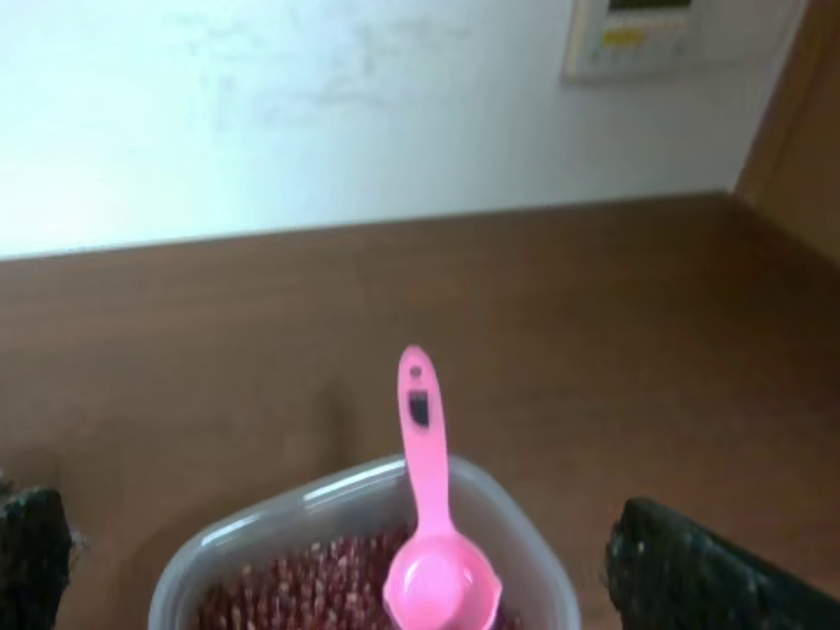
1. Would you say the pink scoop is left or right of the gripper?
Right
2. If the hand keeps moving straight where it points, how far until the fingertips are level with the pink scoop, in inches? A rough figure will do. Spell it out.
Four inches
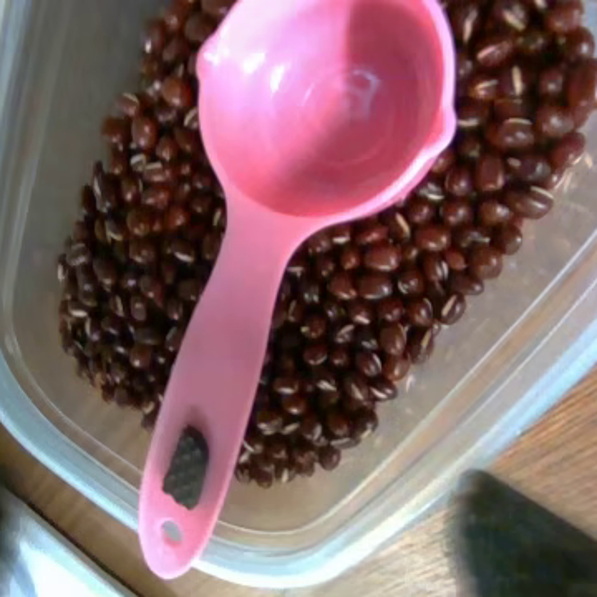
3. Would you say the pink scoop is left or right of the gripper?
Right
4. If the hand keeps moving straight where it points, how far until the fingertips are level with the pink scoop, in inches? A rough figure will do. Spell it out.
Two inches
